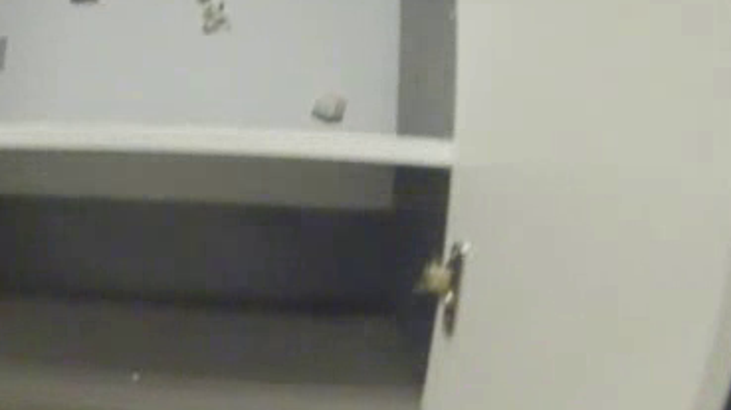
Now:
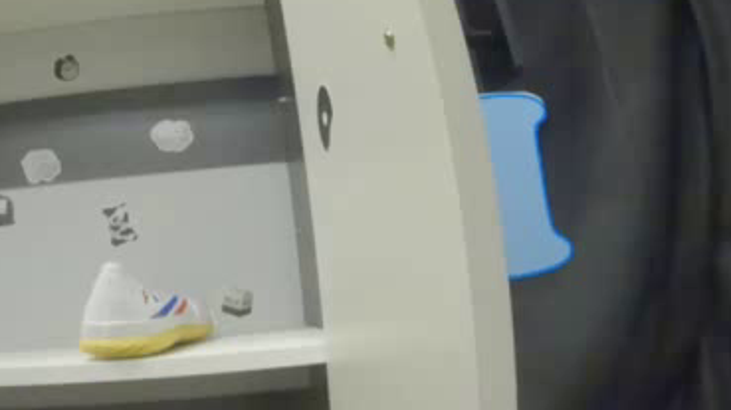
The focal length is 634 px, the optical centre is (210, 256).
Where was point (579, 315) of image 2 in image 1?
hidden
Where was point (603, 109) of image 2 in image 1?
hidden
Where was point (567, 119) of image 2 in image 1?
hidden
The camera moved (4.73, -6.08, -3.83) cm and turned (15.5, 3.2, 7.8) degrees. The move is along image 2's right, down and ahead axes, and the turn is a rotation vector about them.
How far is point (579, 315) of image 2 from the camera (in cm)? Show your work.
Same point in image 1: hidden, so can't triangulate
Depth ≈ 89.9 cm
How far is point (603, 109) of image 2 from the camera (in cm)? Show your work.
Same point in image 1: hidden, so can't triangulate
Depth ≈ 89.7 cm
